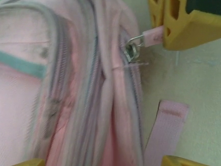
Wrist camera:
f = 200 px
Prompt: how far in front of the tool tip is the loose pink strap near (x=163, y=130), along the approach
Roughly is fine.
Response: 3 inches

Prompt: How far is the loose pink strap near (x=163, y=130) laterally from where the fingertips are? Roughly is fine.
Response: 2 inches right

